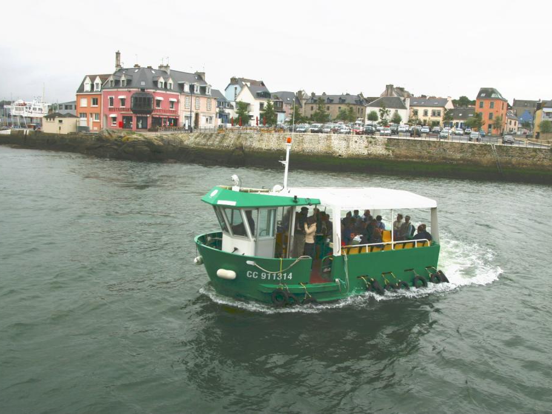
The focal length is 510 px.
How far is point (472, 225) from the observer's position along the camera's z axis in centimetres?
3022

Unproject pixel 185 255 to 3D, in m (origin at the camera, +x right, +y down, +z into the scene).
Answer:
(-3.83, 2.05, 21.71)

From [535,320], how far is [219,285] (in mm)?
10222

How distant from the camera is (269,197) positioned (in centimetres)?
1529

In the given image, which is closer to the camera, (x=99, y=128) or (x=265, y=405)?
(x=265, y=405)

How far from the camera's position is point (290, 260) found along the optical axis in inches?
599

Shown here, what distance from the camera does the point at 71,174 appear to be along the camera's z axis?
45.1 m

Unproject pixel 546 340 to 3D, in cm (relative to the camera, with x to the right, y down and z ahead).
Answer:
(797, 394, 1500)

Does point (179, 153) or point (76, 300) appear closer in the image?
point (76, 300)

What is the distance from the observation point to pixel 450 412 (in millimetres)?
11284

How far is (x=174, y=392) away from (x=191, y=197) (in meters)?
25.3

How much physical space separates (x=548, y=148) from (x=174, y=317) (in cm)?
5930

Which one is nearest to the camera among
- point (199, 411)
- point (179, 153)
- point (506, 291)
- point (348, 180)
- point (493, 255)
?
point (199, 411)

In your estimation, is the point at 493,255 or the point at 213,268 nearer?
the point at 213,268

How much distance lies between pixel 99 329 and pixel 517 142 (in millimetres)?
70236

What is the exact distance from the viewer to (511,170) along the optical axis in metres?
57.4

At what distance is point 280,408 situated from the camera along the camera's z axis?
36.3 feet

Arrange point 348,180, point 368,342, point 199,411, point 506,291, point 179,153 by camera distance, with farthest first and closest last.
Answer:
point 179,153, point 348,180, point 506,291, point 368,342, point 199,411

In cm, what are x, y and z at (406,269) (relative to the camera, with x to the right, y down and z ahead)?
(456, 217, 1780)

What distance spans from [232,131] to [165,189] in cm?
3250

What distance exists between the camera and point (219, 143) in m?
66.1

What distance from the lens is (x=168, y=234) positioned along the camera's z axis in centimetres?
2490

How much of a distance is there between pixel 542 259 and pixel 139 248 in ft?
60.2
